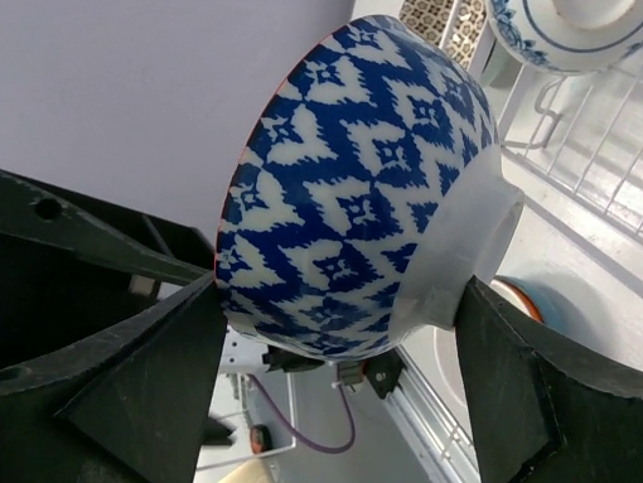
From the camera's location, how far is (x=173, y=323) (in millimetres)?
109

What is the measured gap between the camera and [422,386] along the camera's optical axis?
0.579 meters

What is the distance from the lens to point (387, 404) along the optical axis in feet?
2.129

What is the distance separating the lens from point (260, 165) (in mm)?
117

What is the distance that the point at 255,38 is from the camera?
0.708 meters

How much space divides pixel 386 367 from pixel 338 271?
1.744ft

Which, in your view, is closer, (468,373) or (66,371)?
(66,371)

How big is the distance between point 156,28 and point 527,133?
19.61 inches

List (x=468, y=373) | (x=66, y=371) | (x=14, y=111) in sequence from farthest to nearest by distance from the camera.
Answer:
(x=14, y=111)
(x=468, y=373)
(x=66, y=371)

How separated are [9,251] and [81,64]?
546 millimetres

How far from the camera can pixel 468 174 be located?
125mm

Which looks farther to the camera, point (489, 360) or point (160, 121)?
point (160, 121)

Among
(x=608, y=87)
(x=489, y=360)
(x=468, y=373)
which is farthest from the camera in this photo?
(x=608, y=87)

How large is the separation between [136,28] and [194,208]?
29.0cm

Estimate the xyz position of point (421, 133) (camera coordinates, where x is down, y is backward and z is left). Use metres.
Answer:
(-0.026, -0.118, -0.024)

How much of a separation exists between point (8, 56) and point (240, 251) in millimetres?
649

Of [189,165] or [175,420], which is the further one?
[189,165]

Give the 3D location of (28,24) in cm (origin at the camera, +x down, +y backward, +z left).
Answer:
(-26.0, -60.3, 35.0)

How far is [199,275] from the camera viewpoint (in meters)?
0.171

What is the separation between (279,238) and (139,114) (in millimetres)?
665

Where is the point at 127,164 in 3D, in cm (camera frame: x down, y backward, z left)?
(-11.4, -74.7, 28.5)

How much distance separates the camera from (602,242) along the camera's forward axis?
14.47 inches

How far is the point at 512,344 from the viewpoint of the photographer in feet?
0.300
